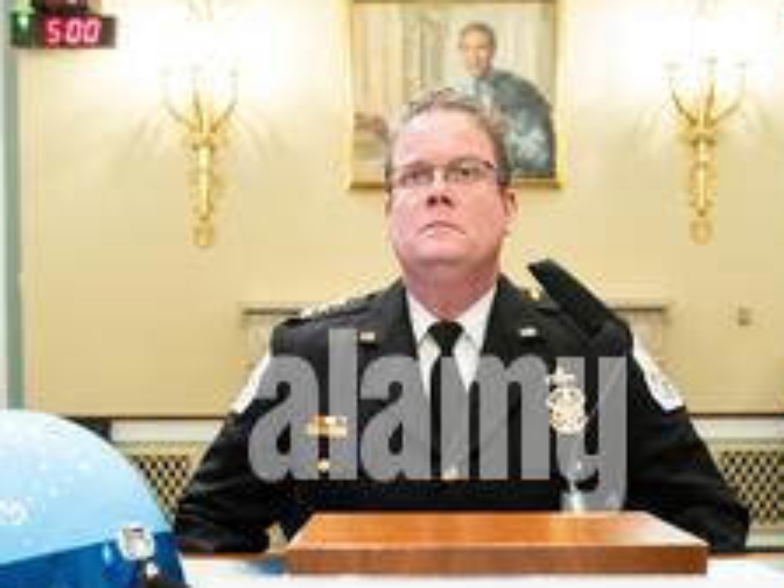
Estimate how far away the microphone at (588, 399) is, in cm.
157.6
